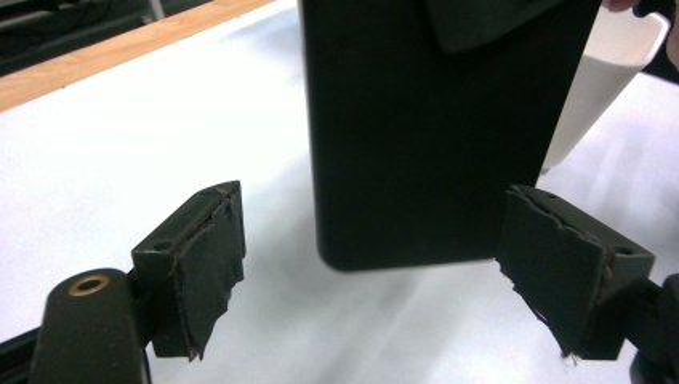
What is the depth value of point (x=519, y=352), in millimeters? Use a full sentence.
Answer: The range from the camera to point (x=519, y=352) is 182 millimetres.
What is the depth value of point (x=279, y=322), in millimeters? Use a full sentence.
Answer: The range from the camera to point (x=279, y=322) is 184 millimetres.
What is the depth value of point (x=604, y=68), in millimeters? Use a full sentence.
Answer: The range from the camera to point (x=604, y=68) is 192 millimetres.
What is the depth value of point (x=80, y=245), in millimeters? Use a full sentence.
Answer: The range from the camera to point (x=80, y=245) is 206 millimetres.
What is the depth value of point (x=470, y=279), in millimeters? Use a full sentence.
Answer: The range from the camera to point (x=470, y=279) is 207 millimetres.
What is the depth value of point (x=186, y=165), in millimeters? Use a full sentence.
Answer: The range from the camera to point (x=186, y=165) is 252 millimetres.
